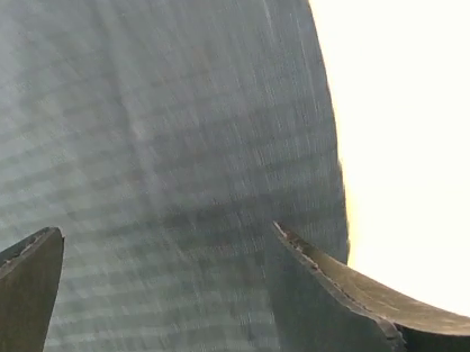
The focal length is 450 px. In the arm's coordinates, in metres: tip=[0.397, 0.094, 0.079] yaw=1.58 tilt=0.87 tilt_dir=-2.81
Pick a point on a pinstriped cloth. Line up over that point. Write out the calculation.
Pinstriped cloth: at (101, 73)
Going straight down, the gripper lands at: (209, 214)
Gap right in the picture ~ -0.051 m
Gap up in the picture ~ 0.065 m
Picture right, in the arm's axes = (cos(yaw), sin(yaw)) = (cos(1.58), sin(1.58)) = (-0.009, 1.000)
Picture up, in the arm's axes = (-sin(yaw), cos(yaw)) = (-1.000, -0.009)
Move = gap right * picture right + gap up * picture up = -0.051 * (-0.009, 1.000) + 0.065 * (-1.000, -0.009) = (-0.065, -0.052) m
New position = tip + move = (0.397, 0.094) + (-0.065, -0.052) = (0.332, 0.042) m
Length of the move = sqrt((-0.065)**2 + (-0.052)**2) = 0.083 m
Already lined up (within 0.02 m)? 0.083 >= 0.02, so no
